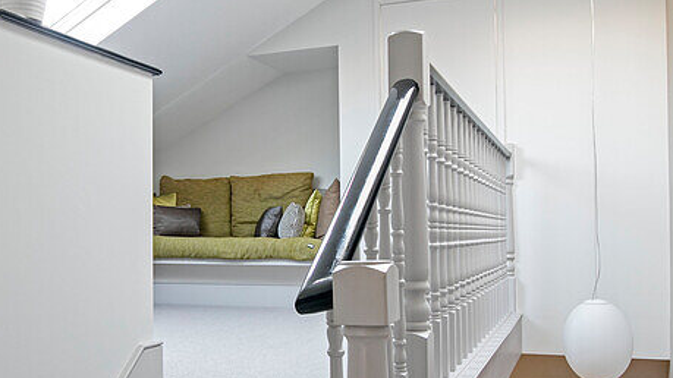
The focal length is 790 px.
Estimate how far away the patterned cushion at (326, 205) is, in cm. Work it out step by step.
Edges: (334, 179), (320, 239)
True size ≈ 39.3 cm
Size in the image = sqrt((334 - 320)^2 + (239 - 179)^2) = 62 px
Depth = focal length * true size / size in the image = 790 * 39.3 / 62 = 500.8 cm
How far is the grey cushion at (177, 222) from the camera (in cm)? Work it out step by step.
Edges: (152, 220), (201, 220)
True size ≈ 33.2 cm
Size in the image = 201 - 152 = 49 px
Depth = focal length * true size / size in the image = 790 * 33.2 / 49 = 535.3 cm
